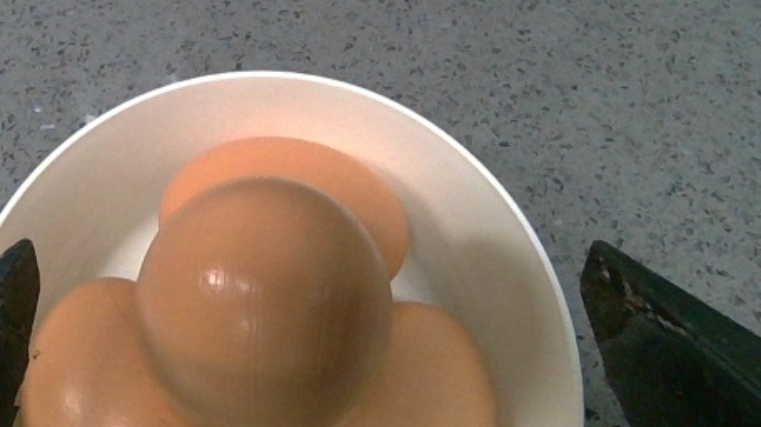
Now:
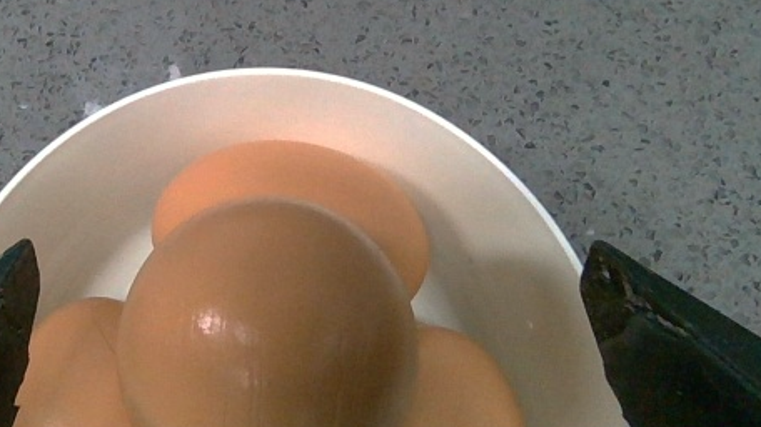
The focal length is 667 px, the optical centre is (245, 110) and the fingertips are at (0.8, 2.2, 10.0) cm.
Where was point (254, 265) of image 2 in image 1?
[252, 230]
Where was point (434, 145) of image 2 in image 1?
[415, 142]
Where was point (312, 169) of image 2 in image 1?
[303, 160]
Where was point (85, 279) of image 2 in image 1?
[98, 263]
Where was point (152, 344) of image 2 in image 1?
[165, 299]
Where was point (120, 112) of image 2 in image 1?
[131, 111]
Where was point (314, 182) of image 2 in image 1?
[305, 170]
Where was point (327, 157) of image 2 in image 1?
[317, 151]
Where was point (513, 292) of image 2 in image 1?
[484, 271]
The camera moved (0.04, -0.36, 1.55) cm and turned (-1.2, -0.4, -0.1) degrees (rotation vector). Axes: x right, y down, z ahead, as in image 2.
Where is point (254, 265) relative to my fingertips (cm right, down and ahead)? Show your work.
Match in image 1: (252, 230)
Lens distortion: small
With the camera's turn undone = (252, 230) rotated by (1.2, 0.4, 0.1) degrees = (256, 216)
Disparity in y = 216 - 265 = -49 px
Pixels from centre = 216 - 110 = 106 px
Depth = (focal length * move down - pixels from centre * move ahead) / disparity = (667 * (-0.36) - 106 * 1.55) / (-49) = (-240.12 - 164.3) / (-49) = -404.42 / (-49) = 8.3 cm
Right of the camera = (x - centre x) * depth / focal length = (254 - 245) * 8.3 / 667 = 0.1 cm
Down from the camera = (y - centre y) * depth / focal length = (265 - 110) * 8.3 / 667 = 1.9 cm
From the fingertips = (right, down, depth) - fingertips = (0.1, 1.9, 8.3) - (0.8, 2.2, 10.0) = (-0.7, -0.3, -1.7) cm
Would the fingertips close on that exact spot? maybe
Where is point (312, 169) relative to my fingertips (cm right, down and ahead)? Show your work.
Match in image 1: (303, 160)
Lens distortion: small
With the camera's turn undone = (303, 160) rotated by (1.2, 0.4, 0.1) degrees = (308, 146)
Disparity in y = 146 - 169 = -23 px
Pixels from centre = 146 - 110 = 36 px
Depth = (focal length * move down - pixels from centre * move ahead) / disparity = (667 * (-0.36) - 36 * 1.55) / (-23) = (-240.12 - 55.8) / (-23) = -295.92 / (-23) = 12.9 cm
Right of the camera = (x - centre x) * depth / focal length = (312 - 245) * 12.9 / 667 = 1.3 cm
Down from the camera = (y - centre y) * depth / focal length = (169 - 110) * 12.9 / 667 = 1.1 cm
From the fingertips = (right, down, depth) - fingertips = (1.3, 1.1, 12.9) - (0.8, 2.2, 10.0) = (0.5, -1.1, 2.9) cm
Would the fingertips close on that exact spot? no
